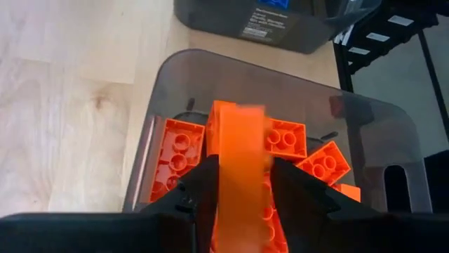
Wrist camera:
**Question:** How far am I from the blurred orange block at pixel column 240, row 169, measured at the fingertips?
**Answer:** 0.016 m.

